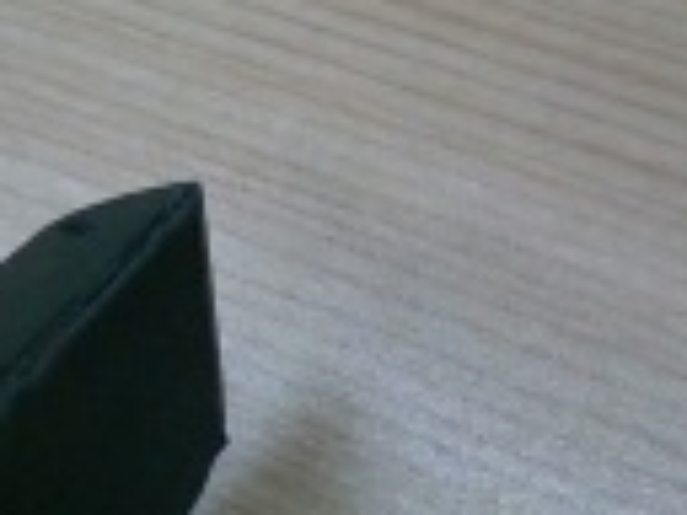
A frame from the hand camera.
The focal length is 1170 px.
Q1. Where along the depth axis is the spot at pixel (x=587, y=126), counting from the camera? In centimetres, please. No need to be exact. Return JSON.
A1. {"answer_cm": 12}

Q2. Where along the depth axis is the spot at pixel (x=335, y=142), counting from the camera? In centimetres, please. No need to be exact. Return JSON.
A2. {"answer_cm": 12}

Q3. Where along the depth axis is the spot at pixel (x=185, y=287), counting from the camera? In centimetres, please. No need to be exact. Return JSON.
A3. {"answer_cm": 9}

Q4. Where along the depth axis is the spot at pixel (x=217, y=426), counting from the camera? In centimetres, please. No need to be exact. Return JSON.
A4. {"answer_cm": 11}

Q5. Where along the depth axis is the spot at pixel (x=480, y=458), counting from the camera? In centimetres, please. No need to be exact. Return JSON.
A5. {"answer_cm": 11}

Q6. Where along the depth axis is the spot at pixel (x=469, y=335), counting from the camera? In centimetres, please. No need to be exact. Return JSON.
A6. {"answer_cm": 11}

